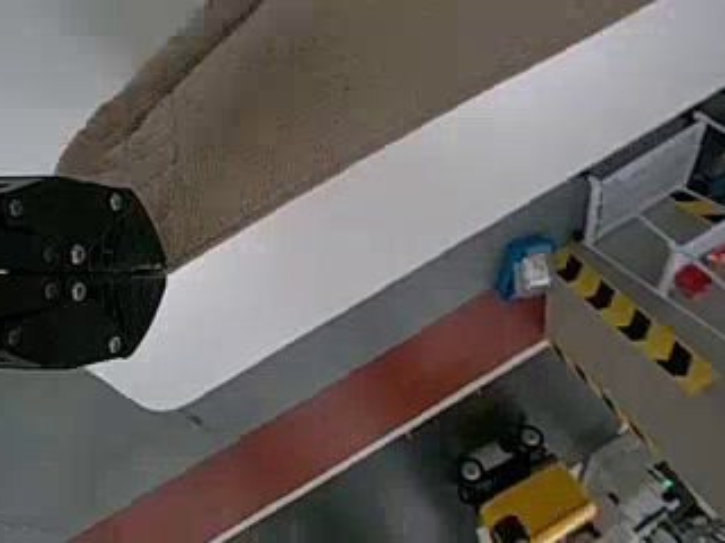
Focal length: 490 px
direct distance point x=356, y=507–point x=664, y=453 (meters): 2.0
line length point x=12, y=408 to point x=218, y=433 (meters): 0.8
point x=381, y=351–point x=316, y=394 distance (meters): 0.4
point x=356, y=507 observed depth (meters): 3.5
